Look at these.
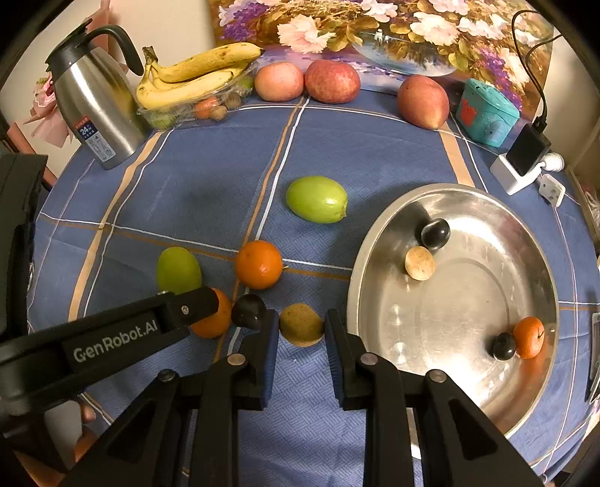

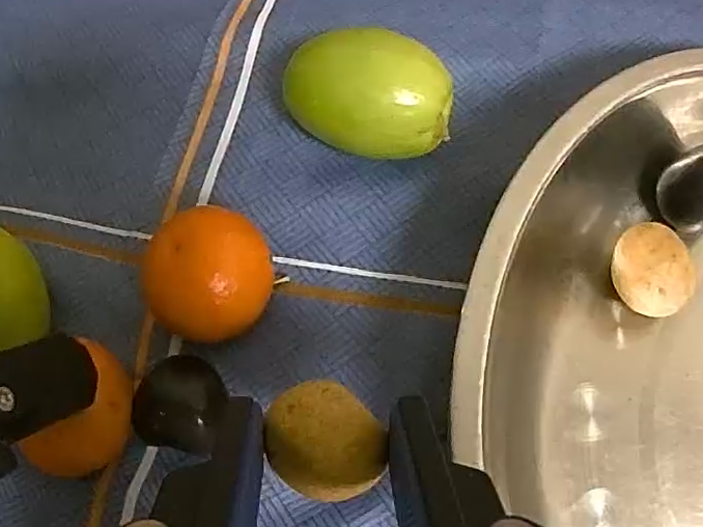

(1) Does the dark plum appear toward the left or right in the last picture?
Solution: right
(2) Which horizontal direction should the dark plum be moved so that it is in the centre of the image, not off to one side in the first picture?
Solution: left
